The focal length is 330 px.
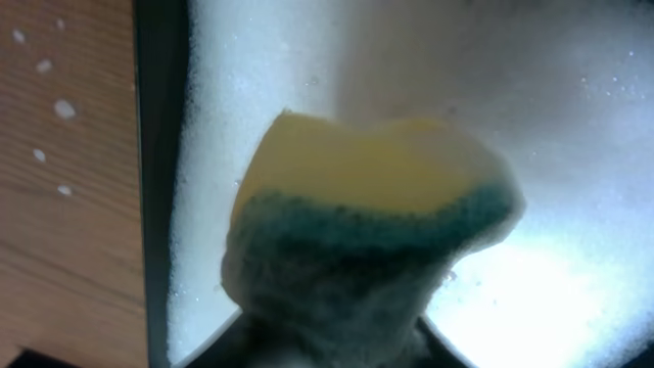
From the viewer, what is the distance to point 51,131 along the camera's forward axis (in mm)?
163

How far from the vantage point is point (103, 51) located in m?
0.136

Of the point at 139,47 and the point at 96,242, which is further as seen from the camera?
the point at 96,242

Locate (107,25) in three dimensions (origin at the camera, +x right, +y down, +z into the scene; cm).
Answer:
(-8.8, -6.3, 13.0)

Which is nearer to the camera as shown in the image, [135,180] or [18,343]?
[135,180]

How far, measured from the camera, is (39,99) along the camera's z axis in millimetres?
155

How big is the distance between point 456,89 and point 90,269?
9.46 inches

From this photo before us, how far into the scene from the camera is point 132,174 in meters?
0.166

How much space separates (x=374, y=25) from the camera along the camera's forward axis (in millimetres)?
106

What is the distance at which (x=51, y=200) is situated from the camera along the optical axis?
0.188 metres

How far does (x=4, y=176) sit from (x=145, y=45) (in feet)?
0.449

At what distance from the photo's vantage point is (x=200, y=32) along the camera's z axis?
4.58 inches

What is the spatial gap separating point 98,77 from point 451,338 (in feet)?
0.647

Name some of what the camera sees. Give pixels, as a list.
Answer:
- sponge (369, 235)

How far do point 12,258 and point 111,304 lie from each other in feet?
0.241

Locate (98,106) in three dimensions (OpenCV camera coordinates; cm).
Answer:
(-10.5, -3.5, 15.0)

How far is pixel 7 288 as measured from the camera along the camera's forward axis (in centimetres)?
24.7
